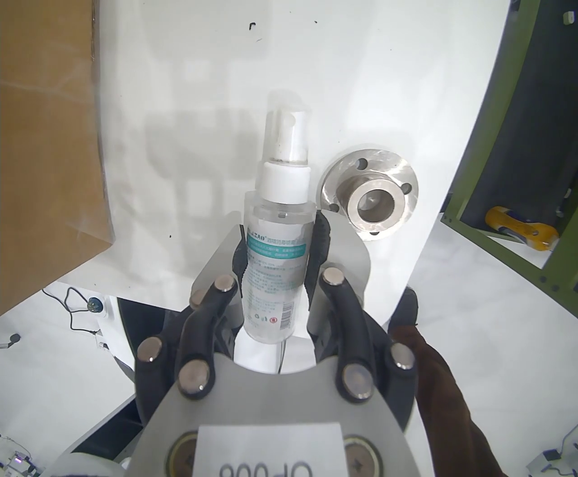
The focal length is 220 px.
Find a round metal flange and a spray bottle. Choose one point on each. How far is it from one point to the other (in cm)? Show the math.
Round metal flange: pixel (372, 186), depth ≈ 11.6 cm
Spray bottle: pixel (280, 216), depth ≈ 10.6 cm
Difference in the image plane ≈ 5.3 cm
Depth difference = 11.6 - 10.6 = 1.0 cm
Total distance = √(difference in the image plane² + depth difference²) = √(5.3² + 1.0²) = 5.4 cm
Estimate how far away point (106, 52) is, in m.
0.12
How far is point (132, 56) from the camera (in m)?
0.12
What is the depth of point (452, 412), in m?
0.52
